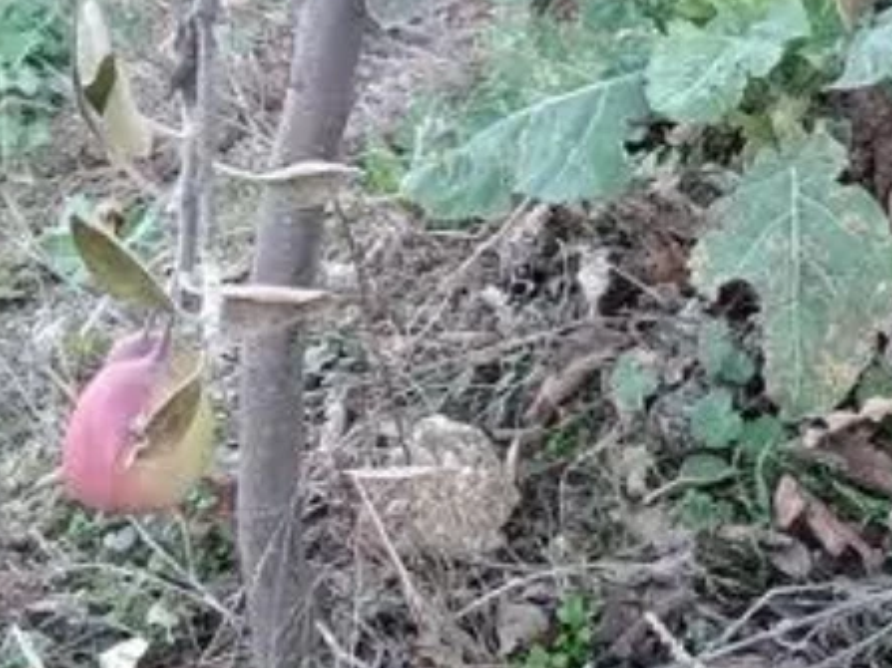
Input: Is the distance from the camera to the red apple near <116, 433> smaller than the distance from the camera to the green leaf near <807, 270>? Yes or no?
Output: Yes
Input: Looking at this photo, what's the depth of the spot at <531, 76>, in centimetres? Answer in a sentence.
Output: From the viewpoint of this photo, the spot at <531, 76> is 152.0 centimetres away.
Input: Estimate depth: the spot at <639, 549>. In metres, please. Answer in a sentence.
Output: The z-distance from the camera to the spot at <639, 549> is 1.424 metres.
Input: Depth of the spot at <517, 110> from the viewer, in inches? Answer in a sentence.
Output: In camera coordinates, the spot at <517, 110> has a depth of 59.3 inches.
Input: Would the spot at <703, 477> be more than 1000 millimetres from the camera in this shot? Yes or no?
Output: Yes
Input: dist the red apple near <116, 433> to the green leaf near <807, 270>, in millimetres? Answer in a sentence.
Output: The vector from the red apple near <116, 433> to the green leaf near <807, 270> has a length of 519 millimetres.
